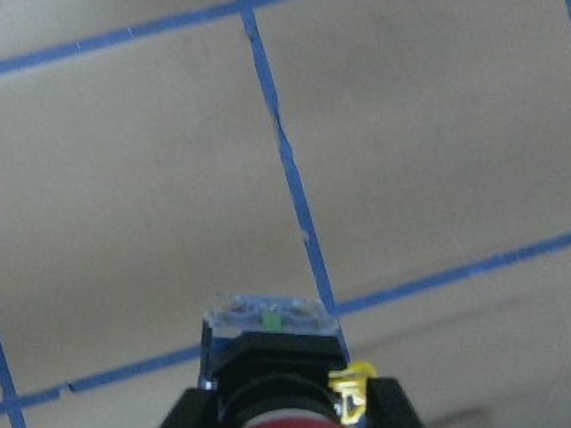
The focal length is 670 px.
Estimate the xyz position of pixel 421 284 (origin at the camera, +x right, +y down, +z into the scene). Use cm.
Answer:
(10.0, 5.2, 50.6)

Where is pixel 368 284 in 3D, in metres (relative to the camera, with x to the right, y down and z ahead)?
(0.061, 0.051, 0.500)

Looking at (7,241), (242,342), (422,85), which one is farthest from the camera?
(422,85)

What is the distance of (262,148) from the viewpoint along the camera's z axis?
0.482 meters

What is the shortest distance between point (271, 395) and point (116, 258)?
0.342m

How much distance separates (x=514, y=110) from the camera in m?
0.506

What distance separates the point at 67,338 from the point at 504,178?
34.1 cm

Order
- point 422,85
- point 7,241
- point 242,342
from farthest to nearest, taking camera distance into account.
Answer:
point 422,85 > point 7,241 > point 242,342

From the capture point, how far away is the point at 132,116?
1.537 feet

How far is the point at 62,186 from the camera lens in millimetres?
465

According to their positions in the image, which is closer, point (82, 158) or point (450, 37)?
point (82, 158)

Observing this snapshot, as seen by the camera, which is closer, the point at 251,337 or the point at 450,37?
the point at 251,337

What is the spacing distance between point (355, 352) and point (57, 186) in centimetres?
24.8

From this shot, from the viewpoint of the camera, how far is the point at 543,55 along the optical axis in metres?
0.506

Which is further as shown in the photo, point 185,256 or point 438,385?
point 438,385

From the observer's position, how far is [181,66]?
47.0cm

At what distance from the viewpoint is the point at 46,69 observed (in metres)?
0.458

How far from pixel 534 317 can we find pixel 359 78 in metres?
0.222

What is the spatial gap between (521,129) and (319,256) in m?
0.178

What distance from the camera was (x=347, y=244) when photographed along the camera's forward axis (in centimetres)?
49.6

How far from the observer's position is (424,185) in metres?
0.501

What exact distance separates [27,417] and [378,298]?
0.268 meters

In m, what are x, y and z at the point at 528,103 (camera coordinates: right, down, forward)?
(0.181, -0.083, 0.507)
